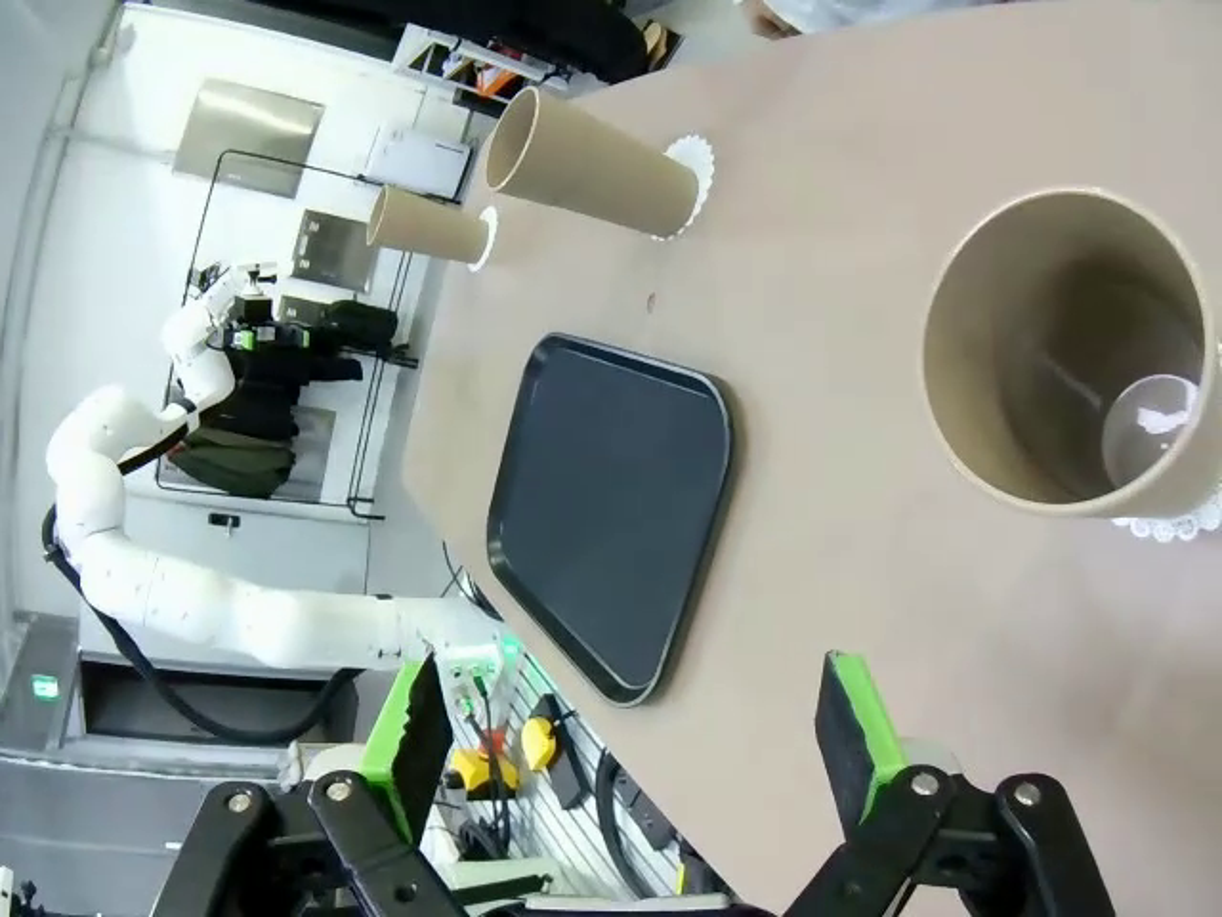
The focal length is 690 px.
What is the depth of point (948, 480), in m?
0.33
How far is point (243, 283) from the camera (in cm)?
96.7
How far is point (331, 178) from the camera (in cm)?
353.2
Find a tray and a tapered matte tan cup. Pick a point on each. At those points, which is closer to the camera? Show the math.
Tray: pixel (613, 482), depth ≈ 58.4 cm
Tapered matte tan cup: pixel (554, 157), depth ≈ 45.4 cm
Comparison: 45.4 < 58.4
Closer to the camera: tapered matte tan cup
